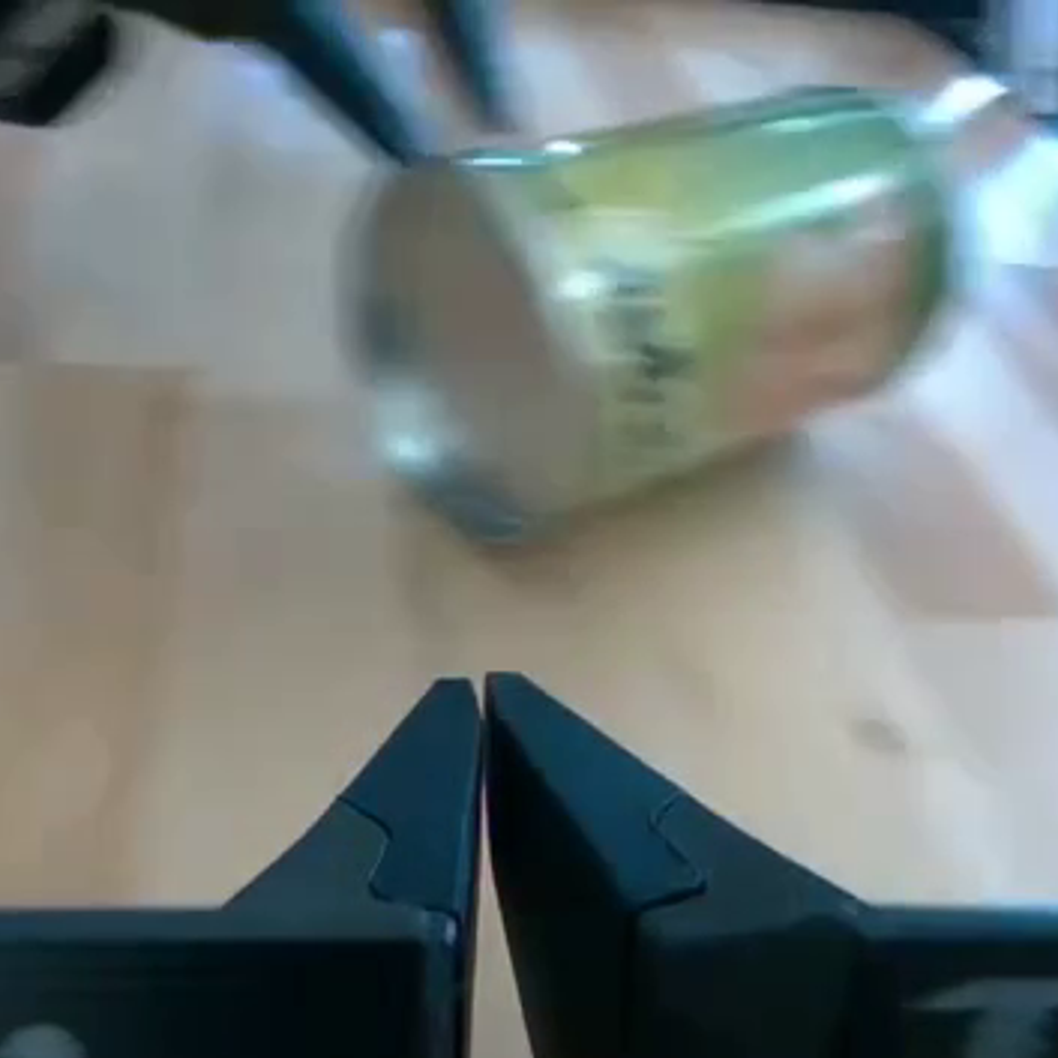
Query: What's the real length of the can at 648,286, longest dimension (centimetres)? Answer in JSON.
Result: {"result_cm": 11.2}
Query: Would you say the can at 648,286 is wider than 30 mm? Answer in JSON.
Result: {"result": true}
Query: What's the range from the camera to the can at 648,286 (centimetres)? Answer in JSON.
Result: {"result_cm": 14.9}
